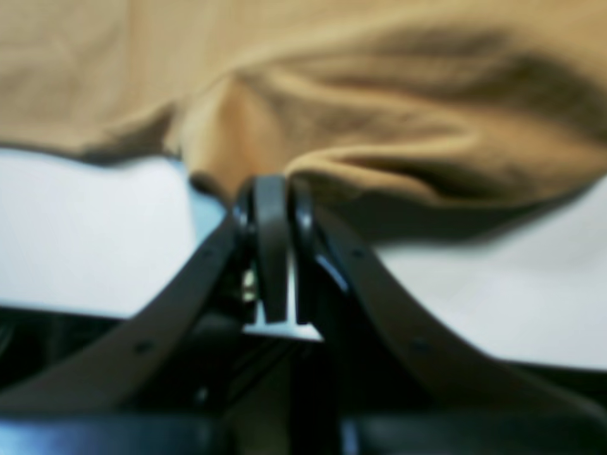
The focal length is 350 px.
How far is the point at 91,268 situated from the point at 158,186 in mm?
60

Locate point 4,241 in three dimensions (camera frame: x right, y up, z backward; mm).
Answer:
(-181, -9, -200)

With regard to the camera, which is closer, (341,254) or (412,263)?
(341,254)

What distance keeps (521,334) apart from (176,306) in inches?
5.24

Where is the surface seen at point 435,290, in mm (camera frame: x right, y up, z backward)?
(54, -26, -145)

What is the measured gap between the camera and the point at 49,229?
0.19 meters

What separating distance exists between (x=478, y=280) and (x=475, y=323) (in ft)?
0.06

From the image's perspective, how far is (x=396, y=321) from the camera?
64mm

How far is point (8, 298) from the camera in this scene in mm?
195

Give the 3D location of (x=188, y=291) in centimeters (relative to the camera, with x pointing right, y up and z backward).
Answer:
(-2.4, -1.3, -7.1)

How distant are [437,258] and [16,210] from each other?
23.5 cm

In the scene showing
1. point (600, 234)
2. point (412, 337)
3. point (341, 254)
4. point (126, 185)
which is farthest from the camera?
point (126, 185)

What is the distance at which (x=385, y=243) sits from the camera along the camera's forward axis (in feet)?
0.48

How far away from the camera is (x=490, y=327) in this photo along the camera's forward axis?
0.14 metres

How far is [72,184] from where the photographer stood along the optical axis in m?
0.19

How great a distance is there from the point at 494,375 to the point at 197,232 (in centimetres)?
14.6

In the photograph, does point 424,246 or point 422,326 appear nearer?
point 422,326

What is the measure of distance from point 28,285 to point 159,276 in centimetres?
8.9

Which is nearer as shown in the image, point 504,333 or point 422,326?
point 422,326

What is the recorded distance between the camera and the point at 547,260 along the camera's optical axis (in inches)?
5.43

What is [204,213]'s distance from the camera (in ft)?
0.57

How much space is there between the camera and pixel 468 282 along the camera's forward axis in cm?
14.3

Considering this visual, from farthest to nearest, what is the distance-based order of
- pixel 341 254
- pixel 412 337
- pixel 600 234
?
1. pixel 600 234
2. pixel 341 254
3. pixel 412 337
